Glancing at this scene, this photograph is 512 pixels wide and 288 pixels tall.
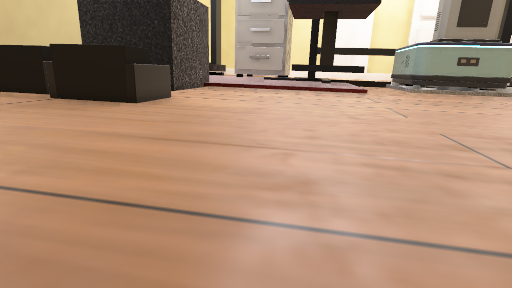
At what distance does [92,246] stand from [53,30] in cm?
229.4

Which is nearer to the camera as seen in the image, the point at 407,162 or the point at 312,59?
the point at 407,162

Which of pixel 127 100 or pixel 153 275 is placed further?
pixel 127 100

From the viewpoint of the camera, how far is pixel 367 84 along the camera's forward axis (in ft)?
6.23

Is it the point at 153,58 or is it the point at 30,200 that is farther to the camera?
the point at 153,58

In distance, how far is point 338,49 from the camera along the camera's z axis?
2.56 metres

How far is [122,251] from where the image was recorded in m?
0.13

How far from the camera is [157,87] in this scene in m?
0.74

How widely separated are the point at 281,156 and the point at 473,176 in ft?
0.56

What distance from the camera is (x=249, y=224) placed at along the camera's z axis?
16.0cm

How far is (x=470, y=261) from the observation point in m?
0.13

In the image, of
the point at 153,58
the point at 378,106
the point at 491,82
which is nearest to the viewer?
the point at 378,106

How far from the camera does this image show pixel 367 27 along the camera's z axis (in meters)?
4.10

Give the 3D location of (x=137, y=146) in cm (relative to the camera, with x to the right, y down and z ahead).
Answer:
(-13.0, 0.3, 30.7)

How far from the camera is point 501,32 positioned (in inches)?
89.72

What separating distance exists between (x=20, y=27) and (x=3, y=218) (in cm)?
208.7

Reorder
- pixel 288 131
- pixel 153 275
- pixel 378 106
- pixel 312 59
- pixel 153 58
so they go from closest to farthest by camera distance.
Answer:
pixel 153 275 → pixel 288 131 → pixel 378 106 → pixel 153 58 → pixel 312 59

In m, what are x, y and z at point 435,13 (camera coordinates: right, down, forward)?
(2.468, -1.794, 3.863)

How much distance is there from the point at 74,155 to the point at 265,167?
18.4cm

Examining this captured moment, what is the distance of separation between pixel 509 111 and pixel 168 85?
0.94 m

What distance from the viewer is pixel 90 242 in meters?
0.14

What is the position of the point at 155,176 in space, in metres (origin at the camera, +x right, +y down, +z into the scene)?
(-0.080, 0.026, 0.225)

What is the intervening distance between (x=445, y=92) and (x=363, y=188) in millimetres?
1435
